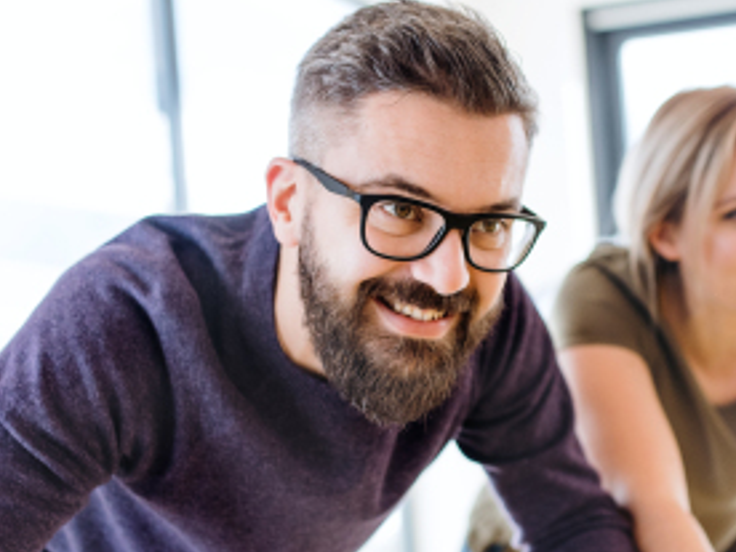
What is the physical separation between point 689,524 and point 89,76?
215cm

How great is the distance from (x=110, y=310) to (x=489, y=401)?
0.47 metres

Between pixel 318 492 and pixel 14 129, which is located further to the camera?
pixel 14 129

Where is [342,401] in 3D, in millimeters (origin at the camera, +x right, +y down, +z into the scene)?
(-27, 135, 1170)

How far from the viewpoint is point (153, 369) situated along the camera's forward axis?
1.08 m

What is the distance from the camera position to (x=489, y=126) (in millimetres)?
1041

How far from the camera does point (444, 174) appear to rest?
40.0 inches

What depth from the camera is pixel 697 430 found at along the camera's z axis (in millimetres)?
1522

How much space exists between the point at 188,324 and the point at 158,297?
0.04 meters

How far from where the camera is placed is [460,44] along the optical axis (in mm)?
1066

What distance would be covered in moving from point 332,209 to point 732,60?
370cm

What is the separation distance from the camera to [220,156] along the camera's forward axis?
345cm

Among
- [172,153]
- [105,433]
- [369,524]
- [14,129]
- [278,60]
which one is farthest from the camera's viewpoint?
[278,60]

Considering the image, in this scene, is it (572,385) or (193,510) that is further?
(572,385)

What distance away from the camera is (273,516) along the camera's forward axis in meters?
1.17

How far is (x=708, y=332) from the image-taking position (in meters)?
1.54

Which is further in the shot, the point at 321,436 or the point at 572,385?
the point at 572,385

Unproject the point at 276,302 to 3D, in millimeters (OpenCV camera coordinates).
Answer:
(-97, 29, 1178)

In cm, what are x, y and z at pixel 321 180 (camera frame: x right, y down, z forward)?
(-4, -9, 106)

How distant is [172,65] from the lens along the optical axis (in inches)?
127

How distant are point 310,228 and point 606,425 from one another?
1.69 ft

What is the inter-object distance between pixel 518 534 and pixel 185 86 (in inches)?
90.0

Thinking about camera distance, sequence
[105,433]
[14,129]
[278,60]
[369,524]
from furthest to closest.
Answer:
[278,60] > [14,129] > [369,524] > [105,433]
